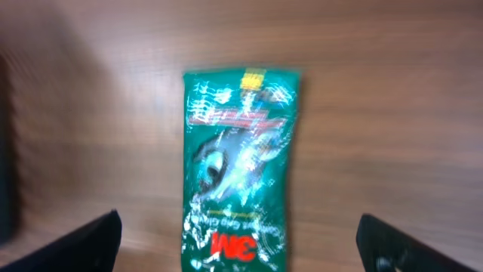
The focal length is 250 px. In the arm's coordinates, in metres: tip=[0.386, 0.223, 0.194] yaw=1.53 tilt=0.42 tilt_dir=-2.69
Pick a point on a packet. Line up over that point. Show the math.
Packet: pixel (241, 166)
Going straight down, the gripper lands at: (274, 156)
Gap right in the image ≈ -0.040 m
Gap up in the image ≈ -0.013 m
Image right, in the arm's axes = (cos(yaw), sin(yaw)) = (cos(1.53), sin(1.53)) = (0.041, 0.999)
Image up, in the arm's axes = (-sin(yaw), cos(yaw)) = (-0.999, 0.041)
Move = gap right × image right + gap up × image up = -0.040 × (0.041, 0.999) + (-0.013) × (-0.999, 0.041) = (0.011, -0.040) m
Target = tip + move = (0.386, 0.223) + (0.011, -0.040) = (0.397, 0.183) m
Distance to move = √(0.011² + (-0.040)²) = 0.041 m
Lined up to begin with (within 0.02 m)? 0.041 ≥ 0.02, so no
